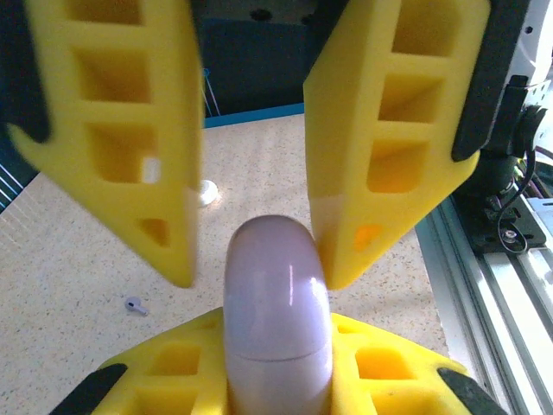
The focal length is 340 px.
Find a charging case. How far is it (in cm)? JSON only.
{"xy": [276, 303], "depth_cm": 5.4}
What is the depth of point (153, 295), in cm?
40.6
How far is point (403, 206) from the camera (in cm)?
6.3
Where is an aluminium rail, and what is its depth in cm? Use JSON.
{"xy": [497, 285], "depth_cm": 32.5}
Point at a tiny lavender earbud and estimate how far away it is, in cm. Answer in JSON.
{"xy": [131, 303], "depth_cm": 39.1}
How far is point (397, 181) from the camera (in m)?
0.068
